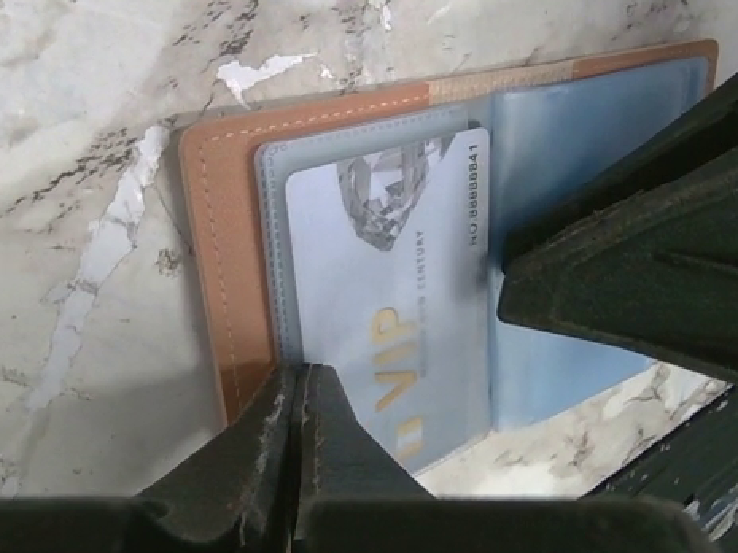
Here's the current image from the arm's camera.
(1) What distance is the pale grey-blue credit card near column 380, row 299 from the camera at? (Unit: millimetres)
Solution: Looks like 159 mm.
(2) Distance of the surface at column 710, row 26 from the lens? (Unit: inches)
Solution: It's about 8.0 in away.
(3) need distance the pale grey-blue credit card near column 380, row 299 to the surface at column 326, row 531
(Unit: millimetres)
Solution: It's about 126 mm.
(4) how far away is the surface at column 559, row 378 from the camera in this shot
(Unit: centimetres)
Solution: It's 20.7 cm away.
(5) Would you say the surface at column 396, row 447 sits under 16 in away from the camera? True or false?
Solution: true
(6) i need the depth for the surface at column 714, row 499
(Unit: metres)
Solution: 0.308 m or so.
